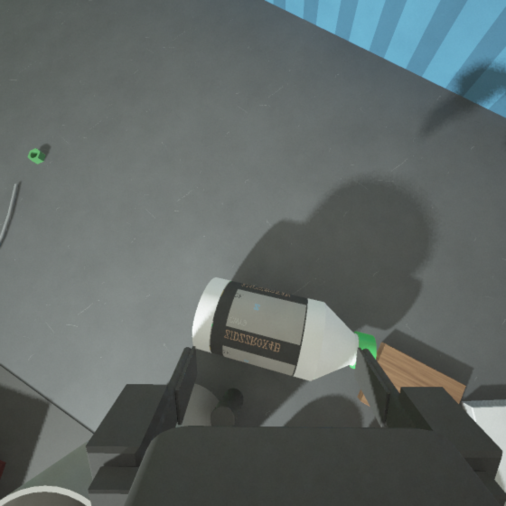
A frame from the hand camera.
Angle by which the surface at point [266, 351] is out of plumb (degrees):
62
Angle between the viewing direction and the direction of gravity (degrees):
14
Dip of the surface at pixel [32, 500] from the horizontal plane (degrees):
90
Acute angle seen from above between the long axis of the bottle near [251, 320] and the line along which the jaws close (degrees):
13
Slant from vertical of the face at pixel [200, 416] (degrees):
1
